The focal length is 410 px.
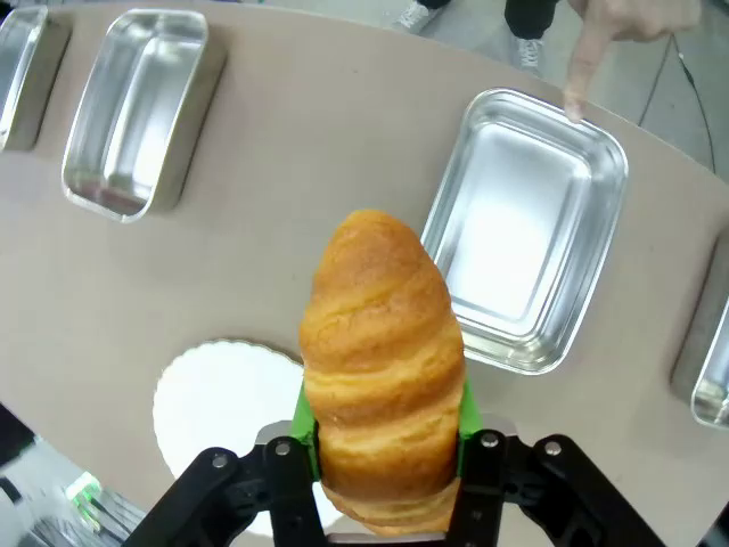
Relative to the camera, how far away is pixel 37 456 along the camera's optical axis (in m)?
0.526

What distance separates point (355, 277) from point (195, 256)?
0.298m

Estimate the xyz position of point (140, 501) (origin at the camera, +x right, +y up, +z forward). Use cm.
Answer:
(-29.5, -28.9, 42.8)

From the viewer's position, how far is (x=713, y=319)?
259 millimetres

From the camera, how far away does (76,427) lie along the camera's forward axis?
0.426 m

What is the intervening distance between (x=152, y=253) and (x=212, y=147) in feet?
0.393

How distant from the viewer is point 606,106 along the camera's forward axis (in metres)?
1.061

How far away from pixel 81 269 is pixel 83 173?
11.3 cm

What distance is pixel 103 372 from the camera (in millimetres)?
399

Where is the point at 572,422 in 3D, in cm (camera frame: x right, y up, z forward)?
(19.1, -12.9, 33.0)

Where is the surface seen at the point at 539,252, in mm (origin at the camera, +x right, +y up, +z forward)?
(142, 24, 313)

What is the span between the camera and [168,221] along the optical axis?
0.359 m

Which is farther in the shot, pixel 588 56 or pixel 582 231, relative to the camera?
pixel 582 231

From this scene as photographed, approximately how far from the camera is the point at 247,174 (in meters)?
0.341

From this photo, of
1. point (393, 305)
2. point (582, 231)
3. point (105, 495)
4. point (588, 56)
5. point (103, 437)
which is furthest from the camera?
point (105, 495)

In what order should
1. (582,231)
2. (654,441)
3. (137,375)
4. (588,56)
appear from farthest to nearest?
(137,375), (654,441), (582,231), (588,56)

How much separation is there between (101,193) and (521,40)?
45.57 inches

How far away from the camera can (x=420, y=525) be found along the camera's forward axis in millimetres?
118

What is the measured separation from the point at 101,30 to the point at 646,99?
1.442 meters

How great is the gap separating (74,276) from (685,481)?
2.398 feet

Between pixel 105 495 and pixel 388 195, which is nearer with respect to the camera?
pixel 388 195

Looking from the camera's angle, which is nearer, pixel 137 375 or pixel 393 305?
pixel 393 305

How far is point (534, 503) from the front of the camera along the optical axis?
0.093 m
